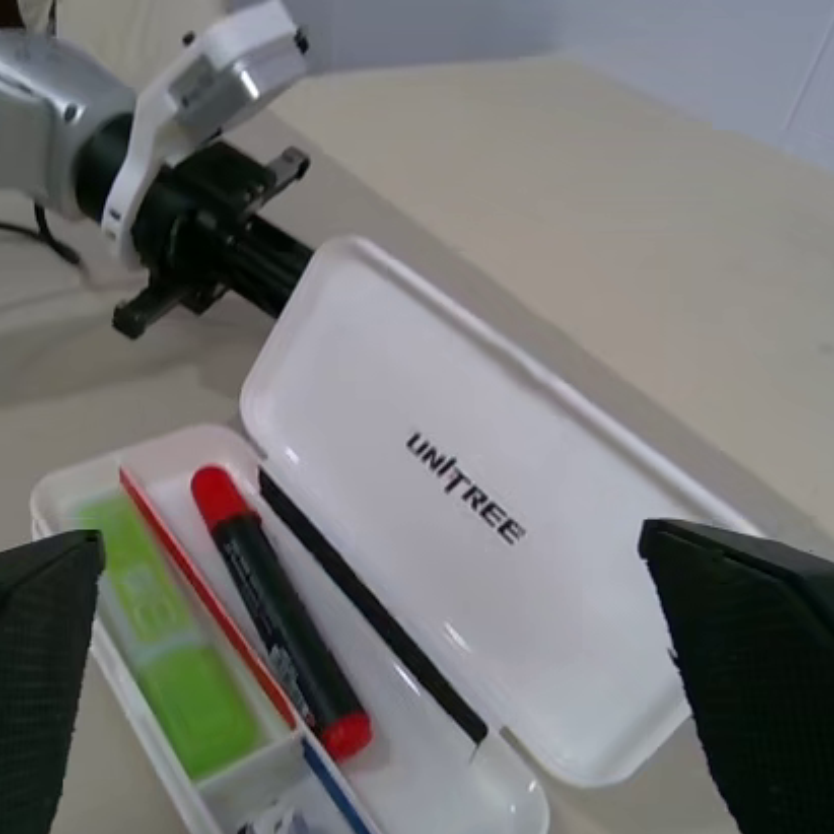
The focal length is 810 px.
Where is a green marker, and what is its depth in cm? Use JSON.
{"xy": [185, 680], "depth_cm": 24.9}
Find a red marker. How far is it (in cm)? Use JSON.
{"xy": [303, 660], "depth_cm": 25.4}
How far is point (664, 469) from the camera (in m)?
0.218
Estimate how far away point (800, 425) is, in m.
0.391
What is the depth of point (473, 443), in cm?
25.9
